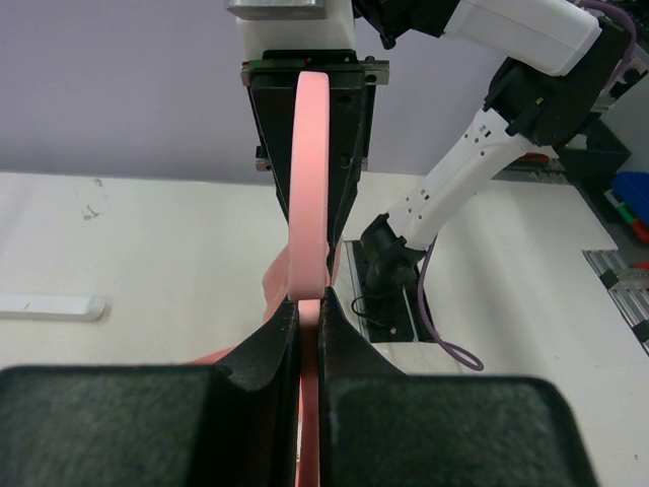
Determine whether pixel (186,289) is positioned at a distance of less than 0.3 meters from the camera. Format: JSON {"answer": false}
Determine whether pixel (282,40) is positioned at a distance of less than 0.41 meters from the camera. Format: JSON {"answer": true}
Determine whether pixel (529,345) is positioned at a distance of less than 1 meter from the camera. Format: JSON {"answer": true}
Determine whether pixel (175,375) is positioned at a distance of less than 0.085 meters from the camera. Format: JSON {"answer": true}
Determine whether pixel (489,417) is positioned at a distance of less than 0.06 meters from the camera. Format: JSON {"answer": true}
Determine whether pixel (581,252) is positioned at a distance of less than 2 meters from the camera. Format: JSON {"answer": true}
